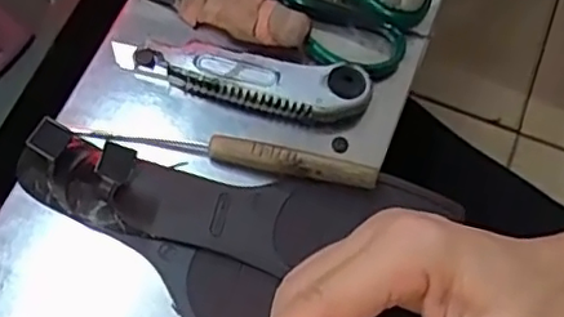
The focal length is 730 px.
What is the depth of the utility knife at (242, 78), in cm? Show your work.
Edge pixels: (115, 61), (372, 94)
Actual size across the view ≈ 16.0 cm
Apparent size = √((372 - 115)² + (94 - 61)²) = 259 px
Distance = focal length · actual size / apparent size = 730 · 16.0 / 259 = 45.1 cm
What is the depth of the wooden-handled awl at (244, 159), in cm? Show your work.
Edge pixels: (72, 129), (374, 185)
Actual size across the view ≈ 18.2 cm
Apparent size = √((374 - 72)² + (185 - 129)²) = 307 px
Distance = focal length · actual size / apparent size = 730 · 18.2 / 307 = 43.3 cm
